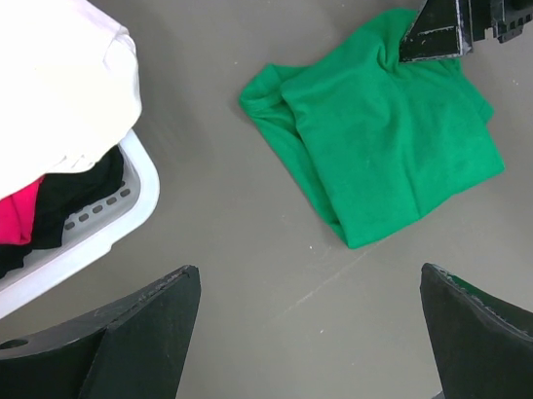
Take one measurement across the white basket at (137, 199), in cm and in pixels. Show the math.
True size ≈ 15.3 cm
Edges: (12, 311), (151, 161)
Size in pixels = √((151 − 12)² + (311 − 161)²) = 205 px
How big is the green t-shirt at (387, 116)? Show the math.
True size ≈ 21.8 cm
Edges: (290, 173), (462, 73)
Size in pixels = √((462 − 290)² + (173 − 73)²) = 199 px
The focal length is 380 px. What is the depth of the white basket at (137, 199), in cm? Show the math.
Distance = focal length × true size / size in pixels = 380 × 15.3 / 205 = 28.4 cm
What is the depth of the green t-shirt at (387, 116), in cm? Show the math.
Distance = focal length × true size / size in pixels = 380 × 21.8 / 199 = 41.6 cm
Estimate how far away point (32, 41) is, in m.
0.267
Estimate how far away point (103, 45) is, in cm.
28.5
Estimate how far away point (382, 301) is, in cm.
42.6
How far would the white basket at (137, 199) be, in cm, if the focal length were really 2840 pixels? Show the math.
Distance = focal length × true size / size in pixels = 2840 × 15.3 / 205 = 212.0 cm
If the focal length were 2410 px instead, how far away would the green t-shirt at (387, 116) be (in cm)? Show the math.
Distance = focal length × true size / size in pixels = 2410 × 21.8 / 199 = 264.0 cm
